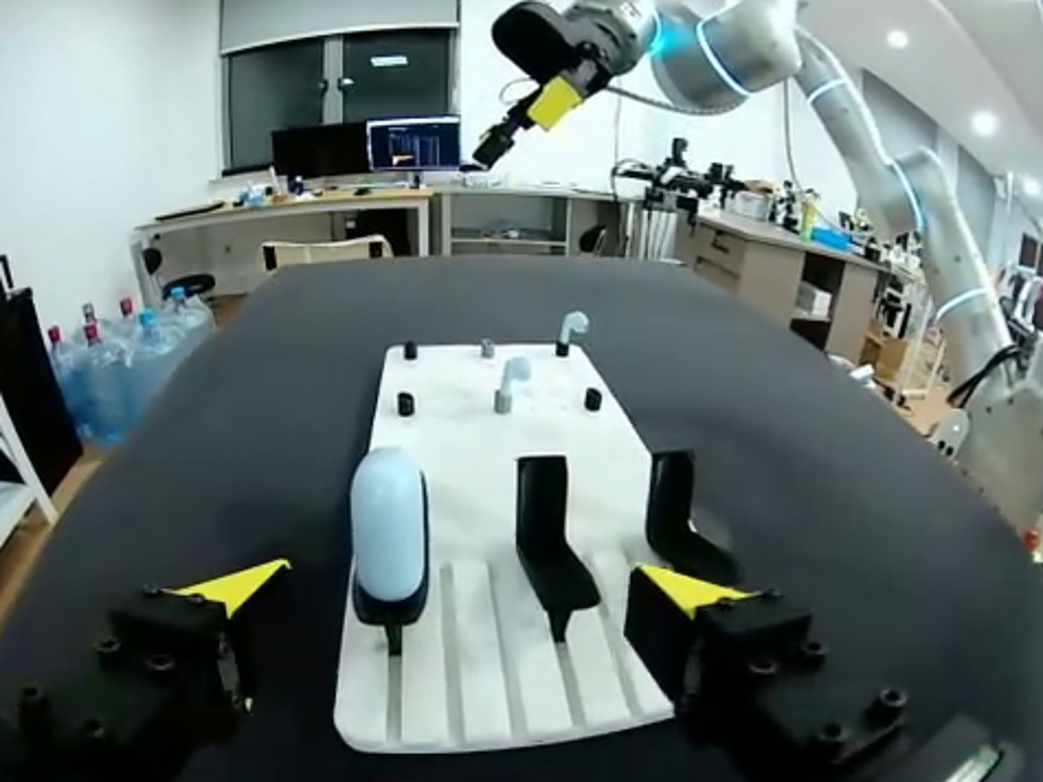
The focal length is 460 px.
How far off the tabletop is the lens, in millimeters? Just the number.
160
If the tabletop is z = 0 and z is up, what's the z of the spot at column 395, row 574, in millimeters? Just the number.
40
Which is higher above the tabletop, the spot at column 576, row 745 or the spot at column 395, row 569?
spot at column 395, row 569
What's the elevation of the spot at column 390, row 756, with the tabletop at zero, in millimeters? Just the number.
0
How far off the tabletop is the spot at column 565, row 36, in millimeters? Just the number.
277
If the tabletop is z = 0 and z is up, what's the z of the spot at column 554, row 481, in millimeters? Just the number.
40
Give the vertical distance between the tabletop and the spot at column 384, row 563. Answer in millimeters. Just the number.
44
